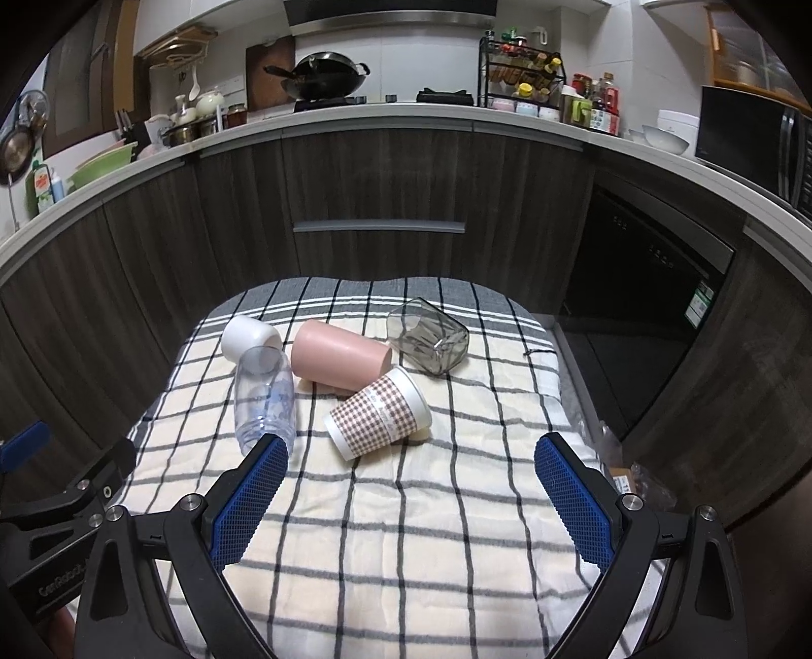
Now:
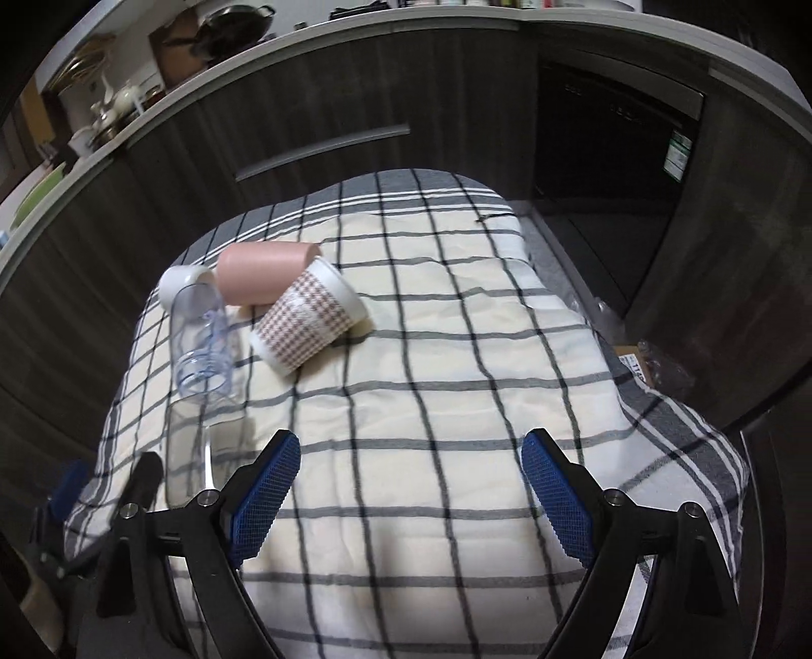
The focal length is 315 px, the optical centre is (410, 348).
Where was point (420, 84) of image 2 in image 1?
[485, 187]
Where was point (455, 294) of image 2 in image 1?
[499, 421]
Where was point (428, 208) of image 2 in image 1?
[483, 331]
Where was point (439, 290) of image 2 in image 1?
[487, 414]
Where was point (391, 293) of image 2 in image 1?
[446, 408]
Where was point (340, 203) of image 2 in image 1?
[405, 302]
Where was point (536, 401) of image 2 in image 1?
[549, 516]
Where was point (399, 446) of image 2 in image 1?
[438, 536]
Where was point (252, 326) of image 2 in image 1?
[314, 402]
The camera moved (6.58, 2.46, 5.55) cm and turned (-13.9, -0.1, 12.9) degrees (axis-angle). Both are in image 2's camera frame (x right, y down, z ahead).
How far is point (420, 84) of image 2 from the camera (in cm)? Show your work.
Match in image 1: (485, 187)
Lens distortion: too large to triangulate
Depth ≈ 66.4 cm
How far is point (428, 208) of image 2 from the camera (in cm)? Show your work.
Match in image 1: (483, 331)
Lens distortion: too large to triangulate
Depth ≈ 38.6 cm
